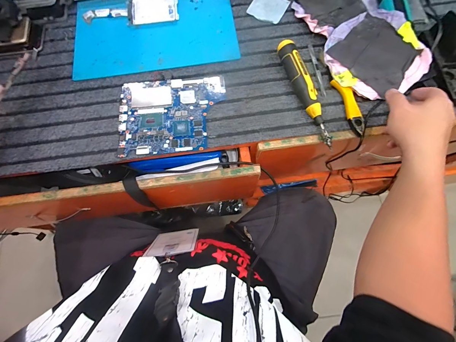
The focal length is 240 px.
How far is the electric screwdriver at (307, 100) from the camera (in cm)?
45.0
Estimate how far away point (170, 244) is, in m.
0.480
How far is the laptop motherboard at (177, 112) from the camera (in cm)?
46.6
